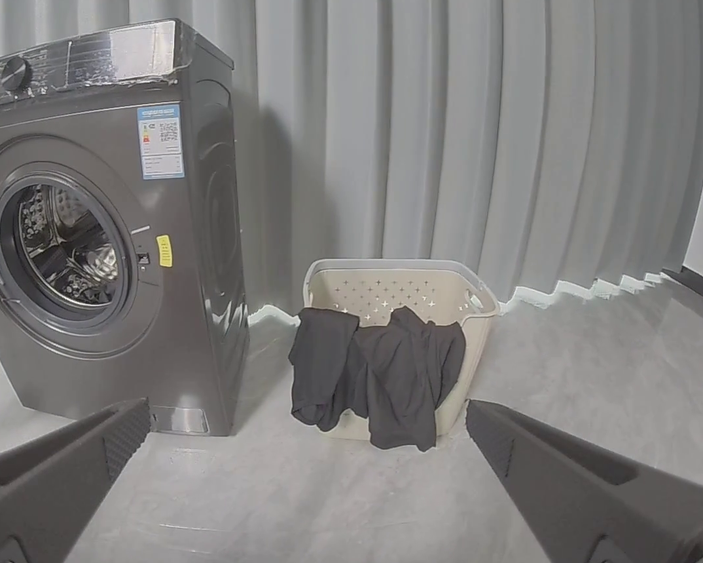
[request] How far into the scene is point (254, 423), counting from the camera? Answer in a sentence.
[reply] Judging by eye, point (254, 423) is 0.797 m from the camera.
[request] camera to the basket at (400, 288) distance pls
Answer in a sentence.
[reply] The camera sees the basket at (400, 288) at a depth of 0.870 m.
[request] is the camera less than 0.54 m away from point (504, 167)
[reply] no
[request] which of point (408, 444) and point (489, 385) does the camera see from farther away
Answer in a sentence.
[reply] Out of point (408, 444) and point (489, 385), the one further from the camera is point (489, 385).
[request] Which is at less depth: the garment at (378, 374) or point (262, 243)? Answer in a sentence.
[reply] For the garment at (378, 374) versus point (262, 243), closer to the camera is the garment at (378, 374).
